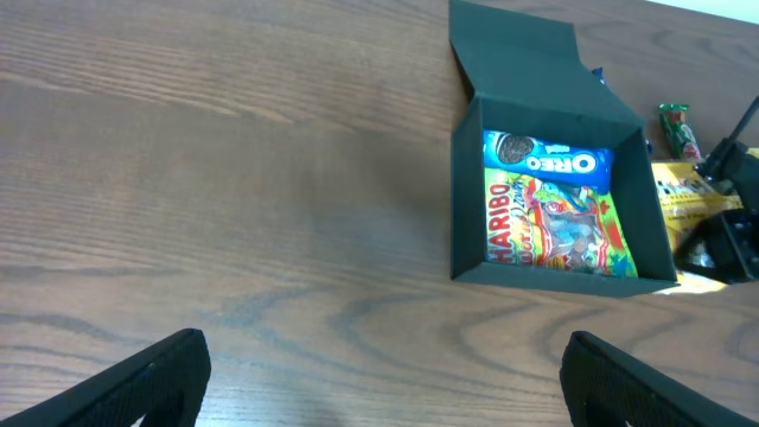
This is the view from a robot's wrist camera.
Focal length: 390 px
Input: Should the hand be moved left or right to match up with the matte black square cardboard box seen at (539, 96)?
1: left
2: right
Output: 2
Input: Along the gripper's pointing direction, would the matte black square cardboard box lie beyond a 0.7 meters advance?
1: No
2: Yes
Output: 1
